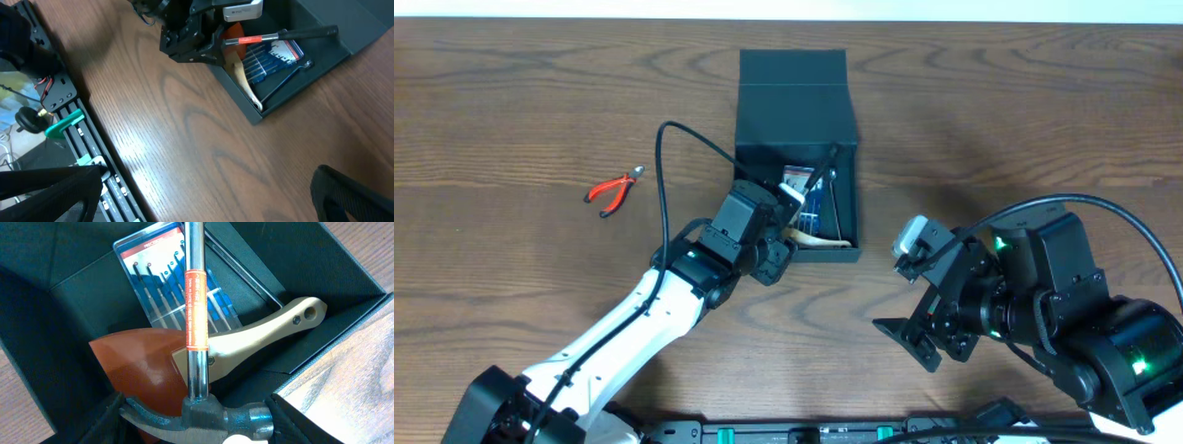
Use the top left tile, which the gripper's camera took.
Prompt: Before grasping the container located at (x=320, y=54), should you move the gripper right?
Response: yes

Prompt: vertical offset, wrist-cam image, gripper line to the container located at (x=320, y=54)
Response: I'd say 0.5 in up.

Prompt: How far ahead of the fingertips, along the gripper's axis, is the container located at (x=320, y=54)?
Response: 12.1 in ahead.

